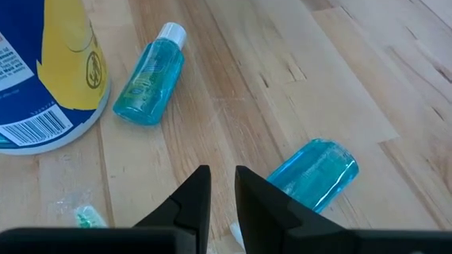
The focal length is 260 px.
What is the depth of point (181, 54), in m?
0.210
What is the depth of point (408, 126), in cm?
20.1
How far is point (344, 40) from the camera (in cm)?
24.5
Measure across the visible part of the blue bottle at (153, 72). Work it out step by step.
Physical size ~ 3.3 cm
Opposite edges: (137, 64), (175, 83)
Size in the image = sqrt((175 - 137)**2 + (83 - 64)**2) = 42 px
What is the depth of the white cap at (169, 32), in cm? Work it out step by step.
Physical size ~ 2.2 cm
Opposite edges: (161, 28), (185, 39)
Size in the image = sqrt((185 - 161)**2 + (39 - 28)**2) = 26 px
Distance from the camera = focal length * physical size / size in the image = 260 * 2.2 / 26 = 22.0 cm
